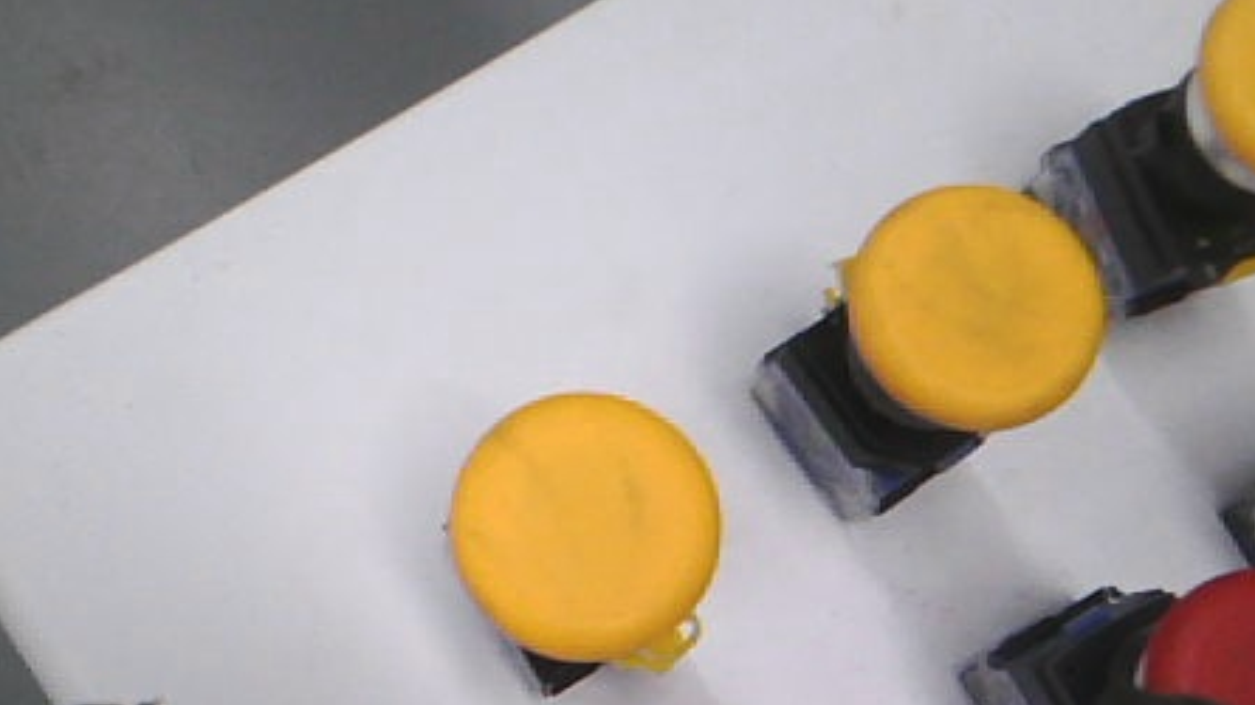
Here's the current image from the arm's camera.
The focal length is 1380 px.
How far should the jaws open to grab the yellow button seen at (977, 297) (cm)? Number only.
3.7
